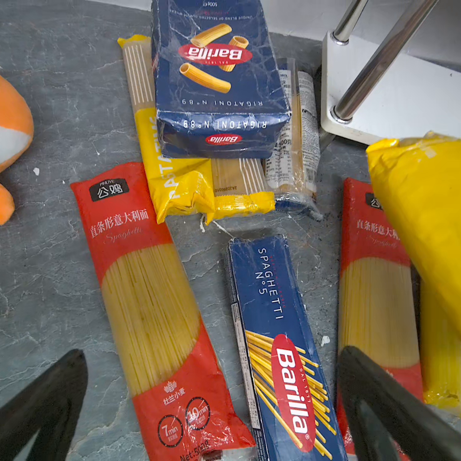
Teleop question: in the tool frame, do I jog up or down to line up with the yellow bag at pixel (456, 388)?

Down

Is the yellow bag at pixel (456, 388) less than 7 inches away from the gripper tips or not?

Nope

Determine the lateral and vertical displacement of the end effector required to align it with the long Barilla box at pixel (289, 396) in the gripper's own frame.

2.6 inches to the right, 5.6 inches down

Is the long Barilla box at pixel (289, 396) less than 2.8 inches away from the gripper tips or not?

Nope

